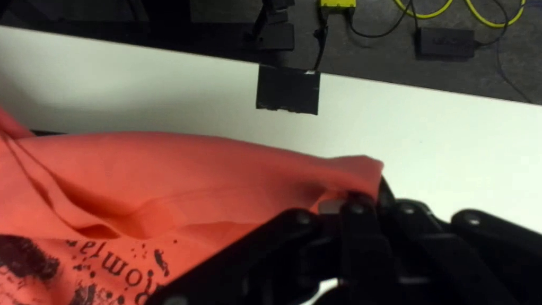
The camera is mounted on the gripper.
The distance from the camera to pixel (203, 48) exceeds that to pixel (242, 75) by 74.2 centimeters.
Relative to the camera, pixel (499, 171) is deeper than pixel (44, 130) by 6.3 centimeters.
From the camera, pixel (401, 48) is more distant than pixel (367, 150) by 85.1 centimeters.
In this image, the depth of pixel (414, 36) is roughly 117.3 centimeters.
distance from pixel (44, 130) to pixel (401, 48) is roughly 109.3 centimeters
